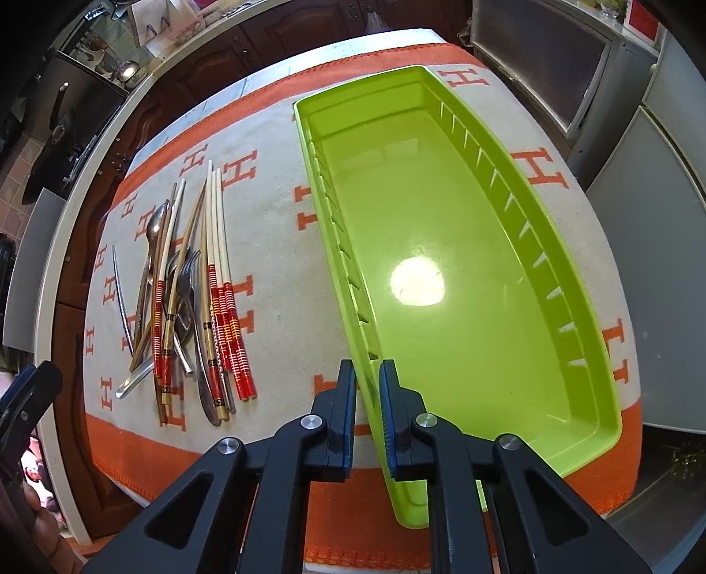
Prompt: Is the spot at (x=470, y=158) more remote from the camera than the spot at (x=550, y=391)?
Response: yep

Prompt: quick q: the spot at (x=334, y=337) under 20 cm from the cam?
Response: yep

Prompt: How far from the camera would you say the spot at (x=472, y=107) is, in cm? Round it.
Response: 19

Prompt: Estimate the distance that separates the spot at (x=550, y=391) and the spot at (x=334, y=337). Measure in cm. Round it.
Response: 14

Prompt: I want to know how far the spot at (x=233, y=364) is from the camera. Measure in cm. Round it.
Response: 18

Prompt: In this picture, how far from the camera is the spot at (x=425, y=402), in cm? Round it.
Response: 15

